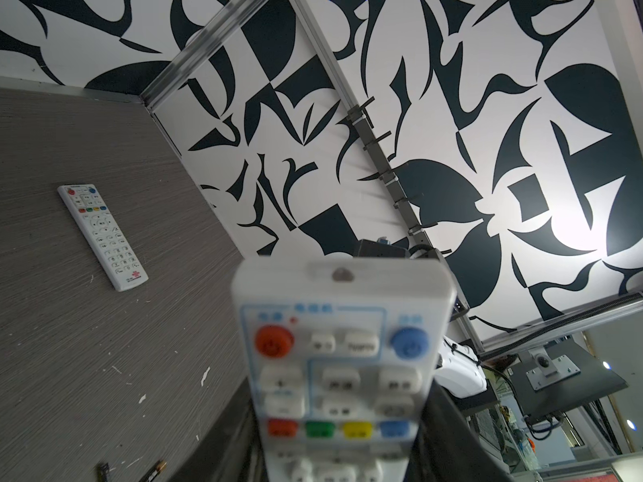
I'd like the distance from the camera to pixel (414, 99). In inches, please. roughly 23.7 inches
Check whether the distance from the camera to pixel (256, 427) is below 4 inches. yes
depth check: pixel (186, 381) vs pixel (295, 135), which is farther pixel (295, 135)
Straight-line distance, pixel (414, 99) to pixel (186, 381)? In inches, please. roughly 28.0 inches
